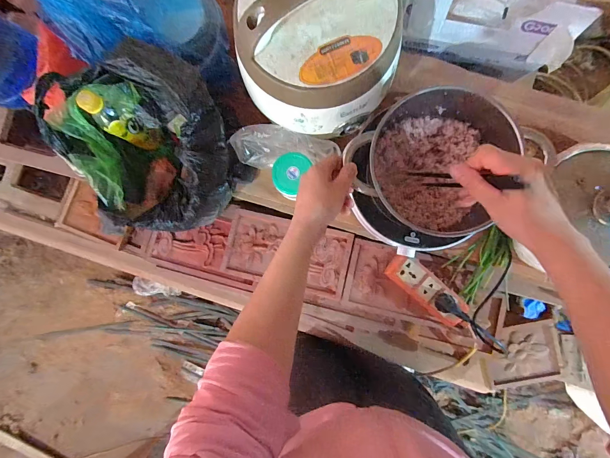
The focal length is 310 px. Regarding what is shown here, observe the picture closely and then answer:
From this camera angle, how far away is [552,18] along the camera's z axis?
480mm

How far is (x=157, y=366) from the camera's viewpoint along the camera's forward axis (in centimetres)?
137.9

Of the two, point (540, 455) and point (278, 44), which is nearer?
point (278, 44)

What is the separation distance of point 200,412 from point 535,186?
1.245 ft

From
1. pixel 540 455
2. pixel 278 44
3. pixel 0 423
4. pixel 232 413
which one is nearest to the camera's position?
pixel 232 413

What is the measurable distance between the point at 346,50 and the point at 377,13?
0.203ft

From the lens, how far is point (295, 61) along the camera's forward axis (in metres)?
0.405

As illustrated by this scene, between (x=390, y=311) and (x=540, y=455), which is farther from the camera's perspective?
(x=540, y=455)

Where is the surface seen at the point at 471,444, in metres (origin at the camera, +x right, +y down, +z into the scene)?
(0.668, 0.867, 1.242)

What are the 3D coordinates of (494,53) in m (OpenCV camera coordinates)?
(0.353, -0.328, 0.576)

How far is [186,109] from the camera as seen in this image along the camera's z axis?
447mm

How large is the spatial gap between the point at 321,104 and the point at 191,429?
397mm

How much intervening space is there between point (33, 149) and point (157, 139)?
1.545 feet

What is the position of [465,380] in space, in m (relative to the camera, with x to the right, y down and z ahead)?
(0.409, 0.386, 0.787)

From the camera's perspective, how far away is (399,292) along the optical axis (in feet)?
1.995

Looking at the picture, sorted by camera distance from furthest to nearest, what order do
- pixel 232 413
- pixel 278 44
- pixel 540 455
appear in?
pixel 540 455, pixel 278 44, pixel 232 413

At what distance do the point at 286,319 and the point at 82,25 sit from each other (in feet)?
1.923

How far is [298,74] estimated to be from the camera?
16.00 inches

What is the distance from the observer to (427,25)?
54.5 centimetres

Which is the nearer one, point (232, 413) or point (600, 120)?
point (232, 413)

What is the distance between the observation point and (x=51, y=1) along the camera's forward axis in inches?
19.25

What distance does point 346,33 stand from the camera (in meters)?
0.401

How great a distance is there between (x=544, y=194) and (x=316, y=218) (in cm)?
23.5
